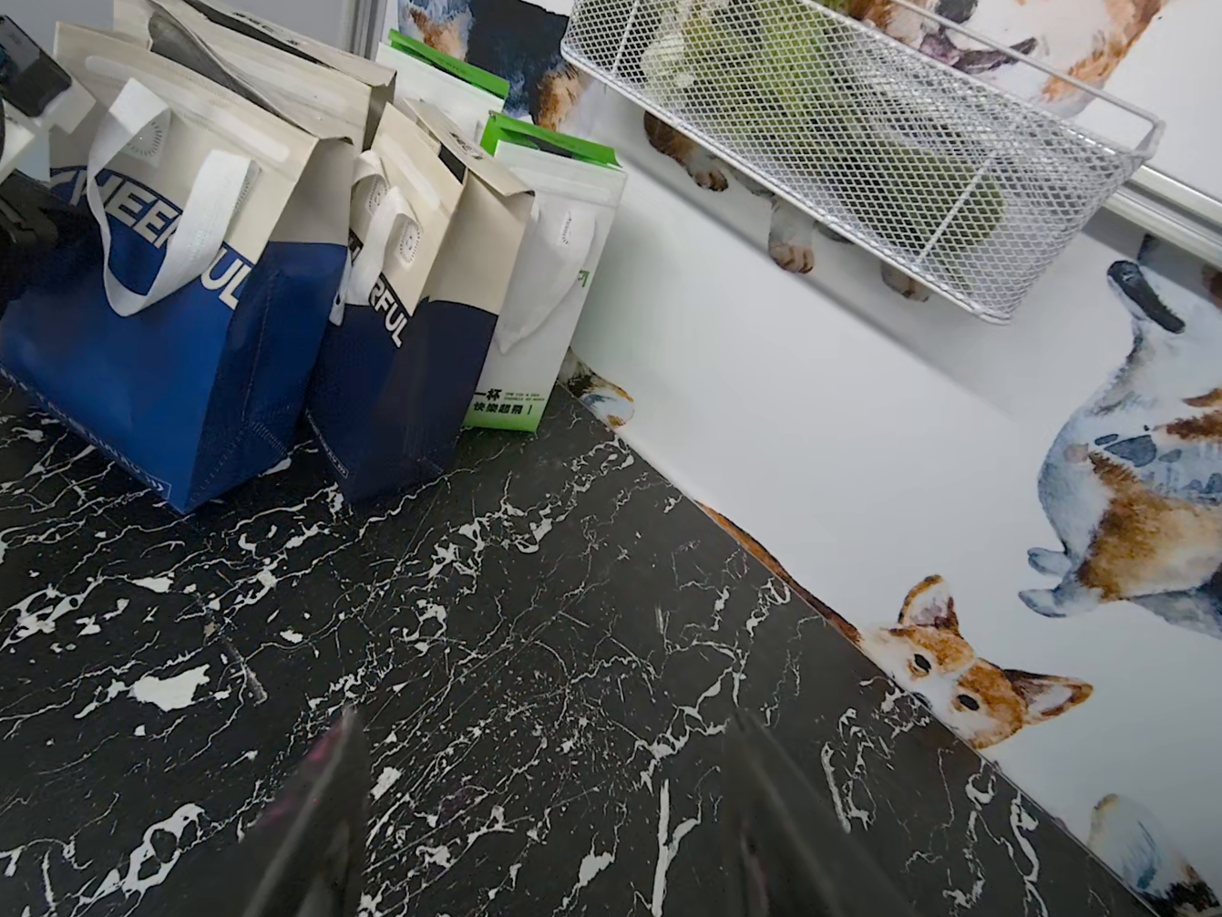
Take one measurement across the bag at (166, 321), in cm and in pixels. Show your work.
Real size ~ 25.2 cm
Opposite edges: (137, 475), (213, 84)
Size in the image = sqrt((213 - 137)**2 + (475 - 84)**2) = 398 px
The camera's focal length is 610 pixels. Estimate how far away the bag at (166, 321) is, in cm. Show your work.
Distance = focal length * real size / size in the image = 610 * 25.2 / 398 = 38.6 cm
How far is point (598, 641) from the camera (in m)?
0.504
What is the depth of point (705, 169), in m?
0.593
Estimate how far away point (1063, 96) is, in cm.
42.7
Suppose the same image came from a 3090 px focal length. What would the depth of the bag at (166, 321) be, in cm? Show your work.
Distance = focal length * real size / size in the image = 3090 * 25.2 / 398 = 195.6 cm
